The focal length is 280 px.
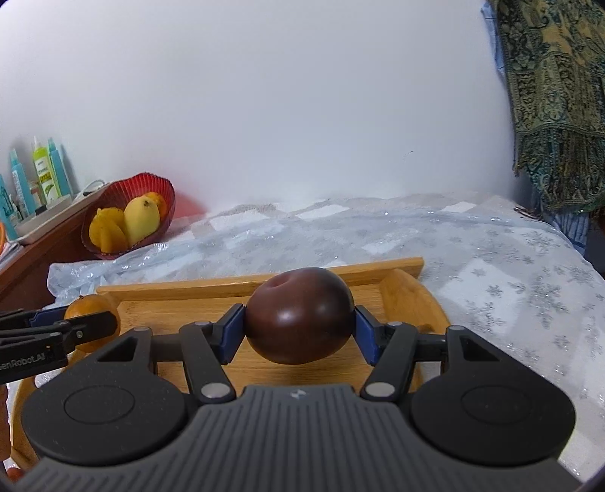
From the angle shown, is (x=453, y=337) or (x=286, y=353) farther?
(x=286, y=353)

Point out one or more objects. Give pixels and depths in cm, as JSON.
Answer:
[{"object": "dark purple round fruit", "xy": [298, 316], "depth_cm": 11.8}]

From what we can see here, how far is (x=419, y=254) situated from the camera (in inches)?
11.63

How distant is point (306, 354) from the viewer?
0.119 meters

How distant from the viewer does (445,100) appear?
1.437 ft

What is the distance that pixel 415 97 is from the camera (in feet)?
1.470

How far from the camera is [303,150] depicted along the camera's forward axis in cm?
53.3

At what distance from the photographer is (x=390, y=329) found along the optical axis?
0.320 feet

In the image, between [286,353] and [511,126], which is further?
[511,126]

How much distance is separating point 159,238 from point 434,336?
19.32 inches

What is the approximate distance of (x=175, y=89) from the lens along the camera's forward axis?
0.494 metres

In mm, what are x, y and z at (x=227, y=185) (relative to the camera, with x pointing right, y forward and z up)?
(-155, 589, 123)

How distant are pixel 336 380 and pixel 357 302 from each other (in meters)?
0.078

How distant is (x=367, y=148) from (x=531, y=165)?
315mm

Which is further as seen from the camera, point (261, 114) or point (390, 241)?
point (261, 114)

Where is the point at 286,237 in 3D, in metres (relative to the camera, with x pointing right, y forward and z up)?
(-0.018, 0.391, 0.007)

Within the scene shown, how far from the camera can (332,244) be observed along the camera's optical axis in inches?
13.84

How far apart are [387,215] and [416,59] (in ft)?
1.020
